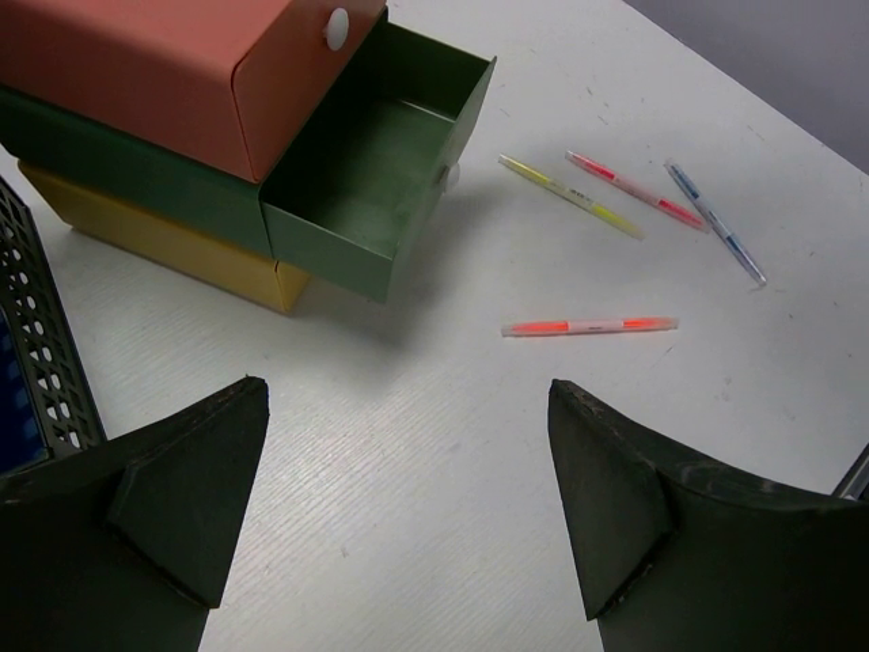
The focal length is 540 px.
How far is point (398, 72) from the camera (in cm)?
40.3
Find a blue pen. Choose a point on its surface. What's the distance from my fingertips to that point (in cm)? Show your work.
Where the fingertips would meet: at (405, 391), depth ≈ 14.9 cm
Blue pen: at (676, 173), depth ≈ 52.9 cm
Ahead = object depth − fingertip depth = 52.9 − 14.9 = 38.0 cm
Right of the fingertips ≈ 25.8 cm
Down from the fingertips ≈ -17.5 cm
Straight-line distance = √(ahead² + right² + down²) = √(38.0² + 25.8² + (-17.5)²) = 49.2 cm
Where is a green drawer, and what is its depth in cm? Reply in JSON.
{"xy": [340, 211], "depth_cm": 36.9}
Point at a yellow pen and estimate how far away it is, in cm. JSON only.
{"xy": [511, 163], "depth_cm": 51.1}
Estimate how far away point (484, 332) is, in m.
0.431
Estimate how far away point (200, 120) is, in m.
0.250
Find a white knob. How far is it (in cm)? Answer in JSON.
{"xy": [336, 33], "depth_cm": 28.9}
